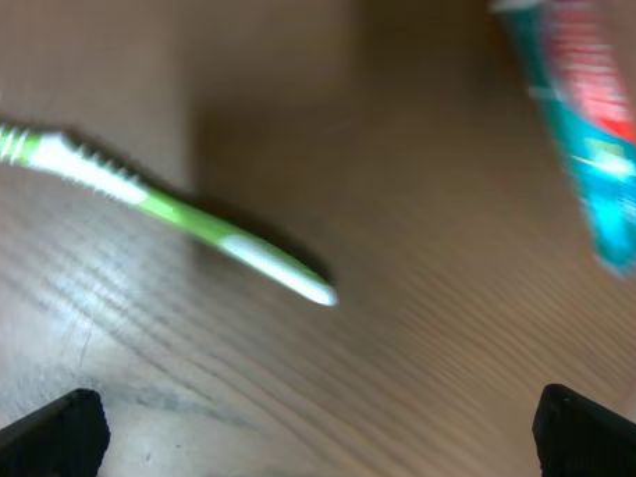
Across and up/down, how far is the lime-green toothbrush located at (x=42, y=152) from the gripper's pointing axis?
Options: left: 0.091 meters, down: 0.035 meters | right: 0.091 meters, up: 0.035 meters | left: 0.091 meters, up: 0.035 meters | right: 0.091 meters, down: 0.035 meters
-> left: 0.091 meters, up: 0.035 meters
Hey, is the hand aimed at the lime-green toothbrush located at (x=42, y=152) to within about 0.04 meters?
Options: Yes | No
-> No
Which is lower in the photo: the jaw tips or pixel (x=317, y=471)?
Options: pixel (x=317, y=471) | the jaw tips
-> pixel (x=317, y=471)
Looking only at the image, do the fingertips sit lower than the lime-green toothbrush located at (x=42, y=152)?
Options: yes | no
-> yes
